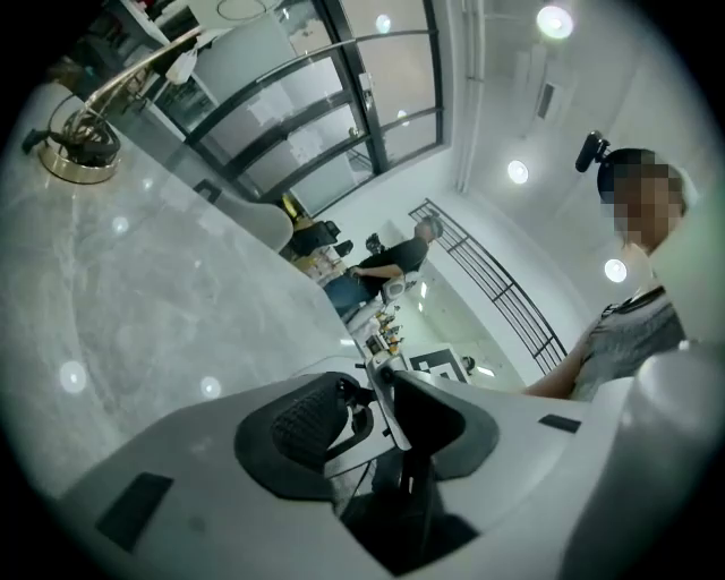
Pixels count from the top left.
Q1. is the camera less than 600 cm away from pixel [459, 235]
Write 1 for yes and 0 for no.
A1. 1

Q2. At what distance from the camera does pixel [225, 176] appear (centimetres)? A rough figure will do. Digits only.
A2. 186

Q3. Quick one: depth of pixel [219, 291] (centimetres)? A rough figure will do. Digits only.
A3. 24

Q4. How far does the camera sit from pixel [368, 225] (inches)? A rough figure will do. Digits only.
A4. 156

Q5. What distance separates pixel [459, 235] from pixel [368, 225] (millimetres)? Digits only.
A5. 2178

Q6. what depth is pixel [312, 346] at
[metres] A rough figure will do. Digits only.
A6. 0.43

